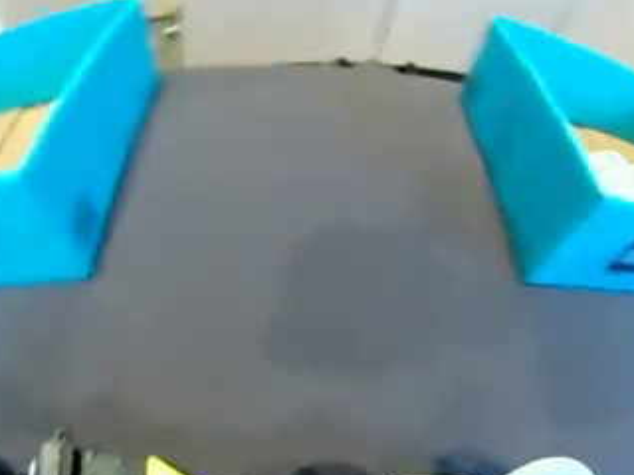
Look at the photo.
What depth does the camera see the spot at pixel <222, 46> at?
About 1.634 m.
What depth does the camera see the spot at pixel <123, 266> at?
About 0.351 m.
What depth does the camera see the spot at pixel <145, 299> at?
About 0.334 m.
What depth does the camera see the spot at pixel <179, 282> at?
About 0.345 m.
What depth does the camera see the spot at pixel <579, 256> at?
About 0.325 m.
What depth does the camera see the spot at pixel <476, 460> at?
About 0.272 m.
